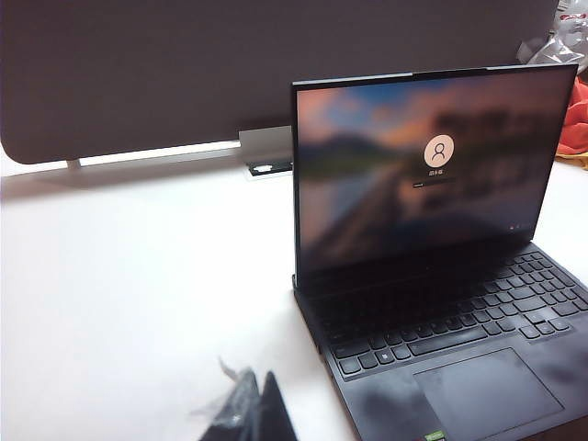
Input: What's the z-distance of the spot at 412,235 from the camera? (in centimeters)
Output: About 53.6 centimeters.
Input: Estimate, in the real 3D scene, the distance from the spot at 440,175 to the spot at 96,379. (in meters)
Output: Around 0.444 meters, point to point.
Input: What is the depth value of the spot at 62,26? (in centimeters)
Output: Its depth is about 66.2 centimeters.
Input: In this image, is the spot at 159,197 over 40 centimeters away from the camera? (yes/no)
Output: Yes.
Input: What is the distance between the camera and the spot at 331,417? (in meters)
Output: I'd estimate 0.402 meters.
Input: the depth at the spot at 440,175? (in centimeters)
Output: 50.6 centimeters, roughly.
